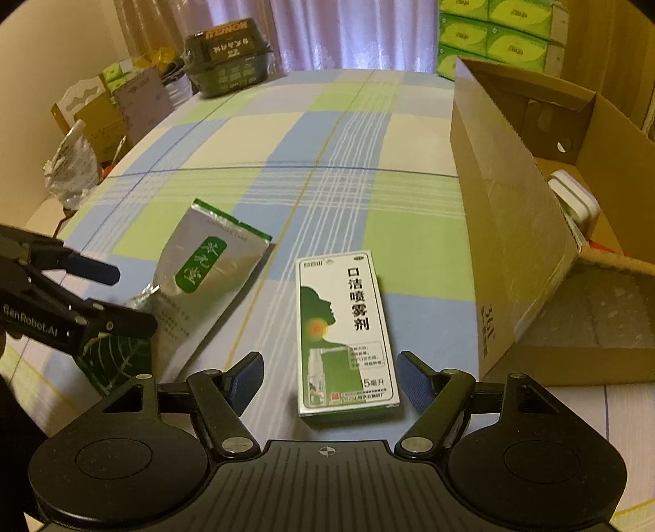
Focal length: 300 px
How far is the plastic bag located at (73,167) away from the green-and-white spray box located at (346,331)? Just about 1.277 meters.
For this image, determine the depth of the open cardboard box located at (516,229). About 0.137 meters from the camera.
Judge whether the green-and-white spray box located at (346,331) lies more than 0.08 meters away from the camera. Yes
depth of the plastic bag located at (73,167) Somewhere near 0.825 meters.
